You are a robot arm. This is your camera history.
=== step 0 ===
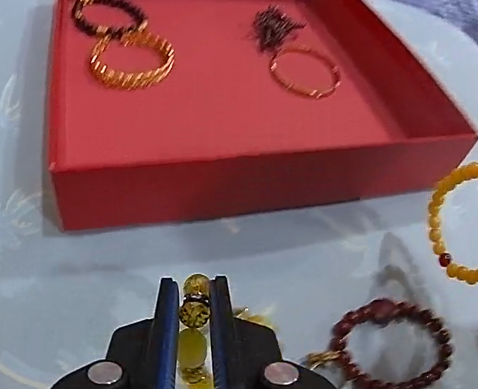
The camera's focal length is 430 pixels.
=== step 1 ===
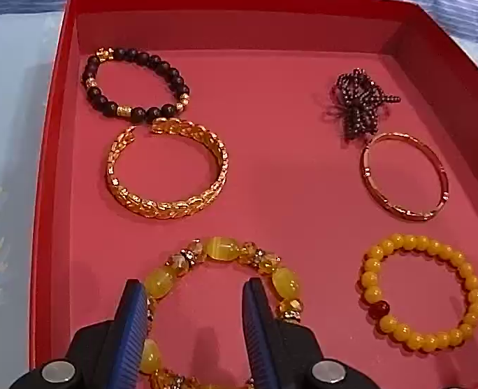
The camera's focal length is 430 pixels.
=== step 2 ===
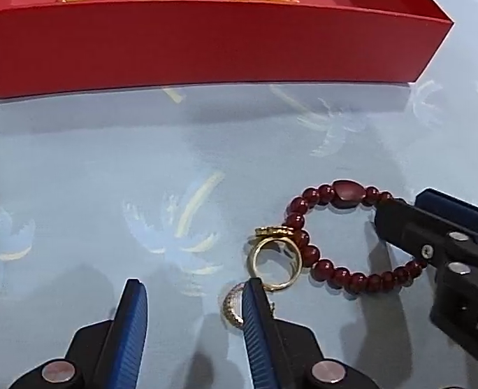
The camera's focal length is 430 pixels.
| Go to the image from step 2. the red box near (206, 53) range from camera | 18.6 centimetres |
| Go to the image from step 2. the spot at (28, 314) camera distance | 12.9 centimetres |
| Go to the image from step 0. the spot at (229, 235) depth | 22.0 centimetres |
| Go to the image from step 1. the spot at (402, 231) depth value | 20.8 centimetres |
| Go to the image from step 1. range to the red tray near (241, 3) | 25.0 centimetres |
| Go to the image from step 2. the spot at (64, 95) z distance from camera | 18.1 centimetres |
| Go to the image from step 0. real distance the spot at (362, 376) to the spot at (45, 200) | 18.1 centimetres |
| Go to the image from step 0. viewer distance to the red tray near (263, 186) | 20.9 centimetres |
